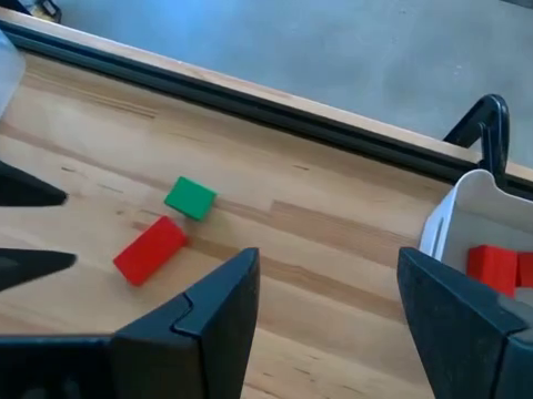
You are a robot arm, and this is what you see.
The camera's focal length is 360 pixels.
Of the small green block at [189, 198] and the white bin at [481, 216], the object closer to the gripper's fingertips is the small green block.
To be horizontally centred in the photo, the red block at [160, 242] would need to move right.
